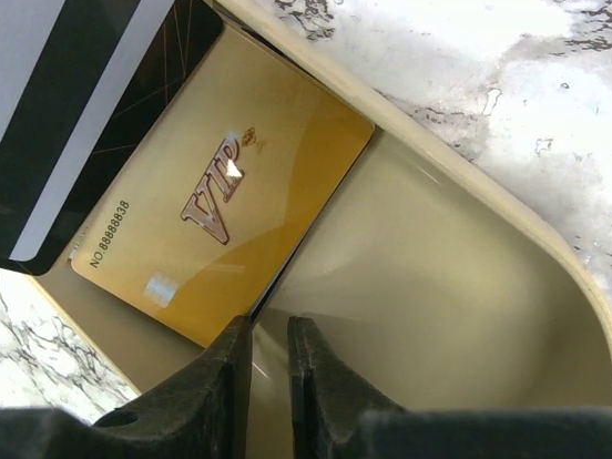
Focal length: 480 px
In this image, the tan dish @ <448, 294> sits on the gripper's right.
